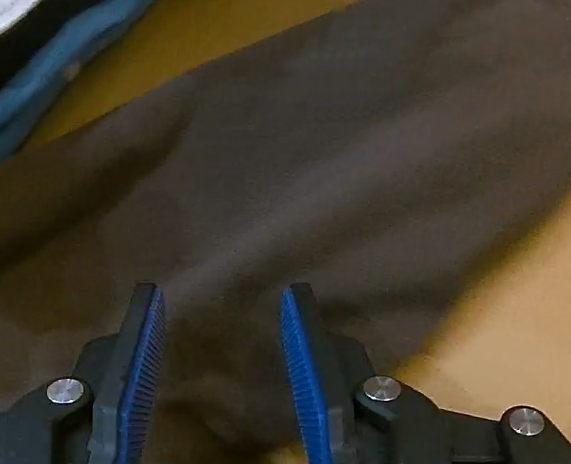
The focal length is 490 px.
(1) The brown garment @ (311,140) is how far from the camera? Answer in a sentence.
Solution: The brown garment @ (311,140) lies at roughly 15.3 centimetres from the camera.
(2) Is it the point at (182,170) or the point at (161,8) that's closer to the camera? Answer in a sentence.
Solution: For the point at (182,170) versus the point at (161,8), closer to the camera is the point at (182,170).
(3) How far into the scene is the point at (61,188), counting from the camera? Answer in a sentence.
Solution: From the lens, the point at (61,188) is about 14.8 centimetres away.
(4) Tell me the distance between the camera and the point at (386,245). Answer in a sentence.
Solution: The distance from the camera to the point at (386,245) is 14.1 centimetres.
(5) Distance of the point at (173,174) from the lens? Answer in a sentence.
Solution: Looking through the camera, the point at (173,174) is about 15.5 centimetres away.
(6) Estimate the camera's range to the point at (288,260). Answer in a sentence.
Solution: The depth at the point at (288,260) is 14.1 centimetres.
(7) How far is the point at (365,266) from where the picture was taken? Answer in a sentence.
Solution: The range from the camera to the point at (365,266) is 14.0 centimetres.
